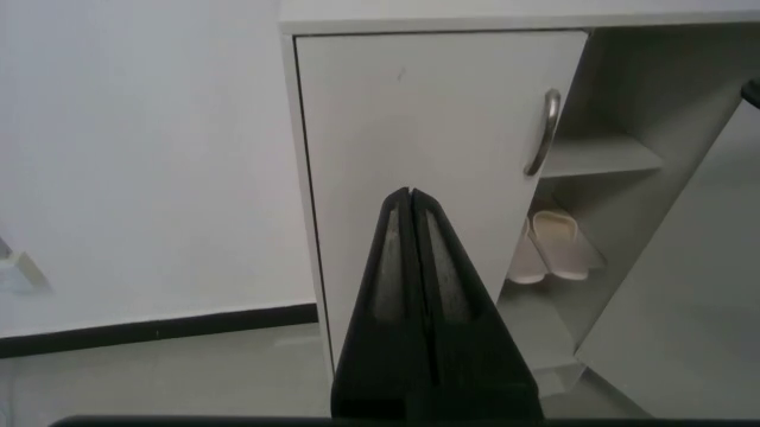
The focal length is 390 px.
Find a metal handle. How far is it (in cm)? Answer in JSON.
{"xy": [552, 96], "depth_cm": 32.8}
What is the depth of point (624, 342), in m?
0.649
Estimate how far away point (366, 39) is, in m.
0.273
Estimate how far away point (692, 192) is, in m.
0.476
